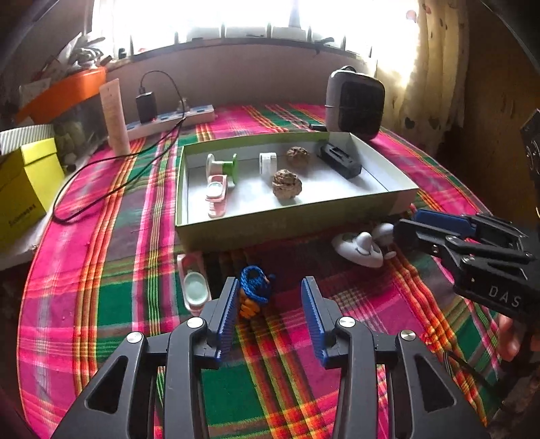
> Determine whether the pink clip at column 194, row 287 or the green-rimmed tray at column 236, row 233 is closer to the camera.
the pink clip
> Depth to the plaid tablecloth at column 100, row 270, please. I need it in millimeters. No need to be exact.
around 141 millimeters
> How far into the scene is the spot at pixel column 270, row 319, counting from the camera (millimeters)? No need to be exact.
around 127 millimeters
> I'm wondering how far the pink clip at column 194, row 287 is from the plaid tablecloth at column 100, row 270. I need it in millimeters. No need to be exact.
around 110 millimeters
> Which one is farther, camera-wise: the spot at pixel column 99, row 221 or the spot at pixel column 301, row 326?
the spot at pixel column 99, row 221
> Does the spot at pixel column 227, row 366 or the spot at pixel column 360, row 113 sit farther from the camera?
the spot at pixel column 360, row 113
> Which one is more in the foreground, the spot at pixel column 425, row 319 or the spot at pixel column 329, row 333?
the spot at pixel column 329, row 333
